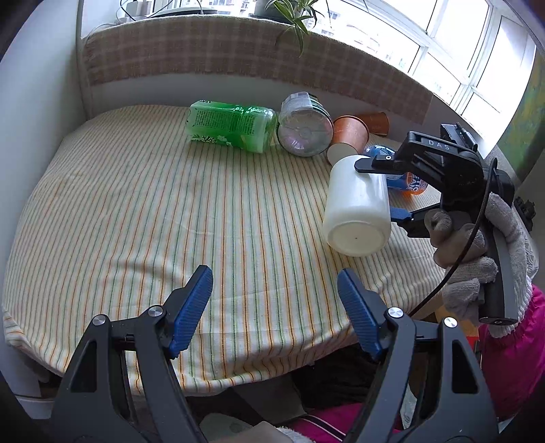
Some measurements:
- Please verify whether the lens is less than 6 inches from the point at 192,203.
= No.
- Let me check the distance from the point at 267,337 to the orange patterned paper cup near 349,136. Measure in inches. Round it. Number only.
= 11
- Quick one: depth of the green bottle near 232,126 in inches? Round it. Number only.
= 10
